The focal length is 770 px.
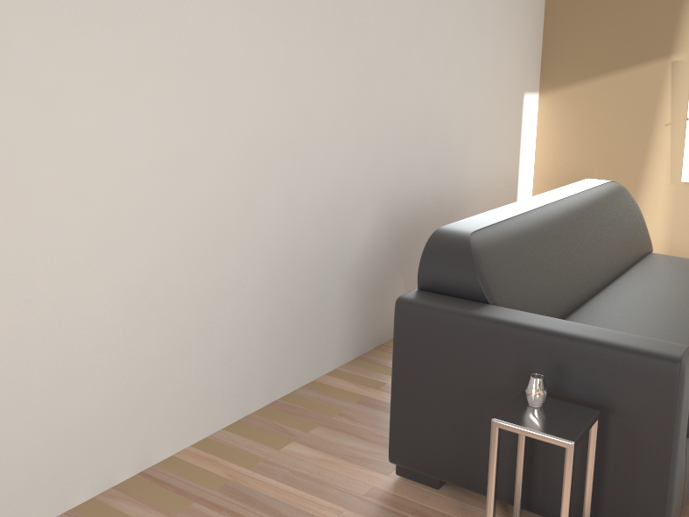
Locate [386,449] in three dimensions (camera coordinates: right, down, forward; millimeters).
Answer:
(158, 707, 2951)

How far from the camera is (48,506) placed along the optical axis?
96.7 inches

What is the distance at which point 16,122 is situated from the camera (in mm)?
2116

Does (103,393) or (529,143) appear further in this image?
(529,143)

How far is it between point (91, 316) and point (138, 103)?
688mm

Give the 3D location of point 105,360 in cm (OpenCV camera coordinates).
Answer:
(-77, 32, 254)

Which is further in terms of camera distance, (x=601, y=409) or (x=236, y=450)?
(x=236, y=450)

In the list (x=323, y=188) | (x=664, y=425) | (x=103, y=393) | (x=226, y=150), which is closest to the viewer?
(x=664, y=425)

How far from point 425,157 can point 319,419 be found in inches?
63.1

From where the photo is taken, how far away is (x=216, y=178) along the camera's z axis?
2.81 metres

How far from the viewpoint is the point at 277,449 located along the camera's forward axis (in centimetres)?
294

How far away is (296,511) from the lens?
2.55m

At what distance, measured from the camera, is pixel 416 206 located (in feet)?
13.5

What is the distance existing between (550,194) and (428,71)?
3.13 ft

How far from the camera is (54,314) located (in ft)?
7.68

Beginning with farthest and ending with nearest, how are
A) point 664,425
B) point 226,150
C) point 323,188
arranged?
point 323,188 > point 226,150 > point 664,425

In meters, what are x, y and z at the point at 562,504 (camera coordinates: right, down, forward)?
(0.57, 0.64, 2.07)

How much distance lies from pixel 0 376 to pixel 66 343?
22 cm

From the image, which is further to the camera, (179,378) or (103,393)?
(179,378)

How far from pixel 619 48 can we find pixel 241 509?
13.0ft

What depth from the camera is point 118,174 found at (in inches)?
96.1

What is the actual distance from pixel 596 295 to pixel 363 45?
4.96 feet

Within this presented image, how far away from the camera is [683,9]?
15.6ft
